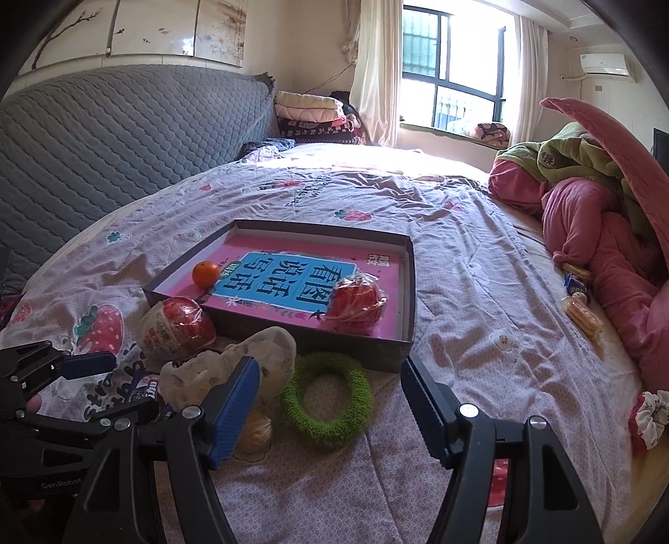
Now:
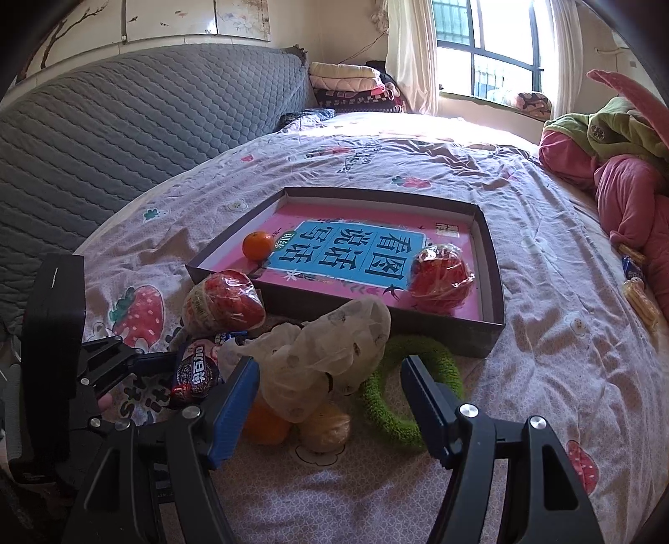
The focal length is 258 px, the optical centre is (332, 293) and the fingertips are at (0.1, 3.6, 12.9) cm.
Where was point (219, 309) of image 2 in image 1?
[183, 334]
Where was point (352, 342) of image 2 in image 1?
[261, 366]
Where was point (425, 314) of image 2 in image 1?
[342, 334]
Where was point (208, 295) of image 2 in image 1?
[171, 321]
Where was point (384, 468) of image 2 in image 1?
[304, 465]
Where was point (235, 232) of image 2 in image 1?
[187, 261]
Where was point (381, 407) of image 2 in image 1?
[296, 410]
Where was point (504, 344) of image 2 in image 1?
[419, 359]
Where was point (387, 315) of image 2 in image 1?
[292, 343]
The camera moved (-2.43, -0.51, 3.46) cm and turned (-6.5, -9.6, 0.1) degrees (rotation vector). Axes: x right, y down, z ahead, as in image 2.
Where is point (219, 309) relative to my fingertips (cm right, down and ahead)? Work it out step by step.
Same point in image 1: (183, 334)
Lens distortion: too large to triangulate
Depth ≈ 17.2 cm
Right of the camera ≈ -8.0 cm
Down from the camera ≈ 1.2 cm
From the fingertips = (right, down, depth) - fingertips = (-8.0, 1.2, 17.2) - (0.1, 3.6, 12.9) = (-8.1, -2.4, 4.3) cm
Would the fingertips close on that exact spot? no
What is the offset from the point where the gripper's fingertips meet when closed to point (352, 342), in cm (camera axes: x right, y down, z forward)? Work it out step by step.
Same point in image 1: (261, 366)
Lens distortion: too large to triangulate
Depth ≈ 12.0 cm
Right of the camera = (x - centre x) * depth / focal length = (352 - 332) * 12.0 / 258 = 0.9 cm
Down from the camera = (y - centre y) * depth / focal length = (342 - 293) * 12.0 / 258 = 2.3 cm
From the fingertips = (right, down, depth) - fingertips = (0.9, 2.3, 12.0) - (0.1, 3.6, 12.9) = (0.8, -1.3, -0.9) cm
Would the fingertips close on that exact spot? maybe
